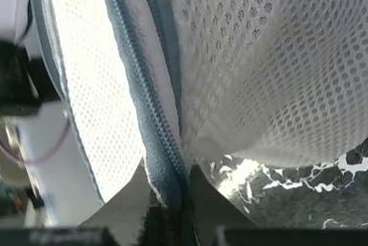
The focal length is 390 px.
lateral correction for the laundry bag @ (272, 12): Right.
